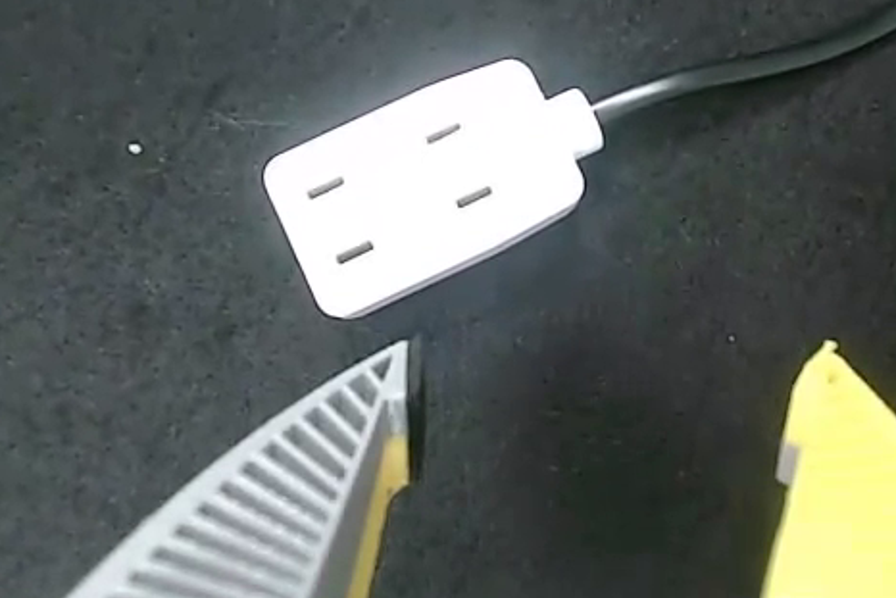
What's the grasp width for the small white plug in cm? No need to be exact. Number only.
3
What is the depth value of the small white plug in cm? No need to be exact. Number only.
14
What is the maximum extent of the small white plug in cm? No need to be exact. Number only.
6
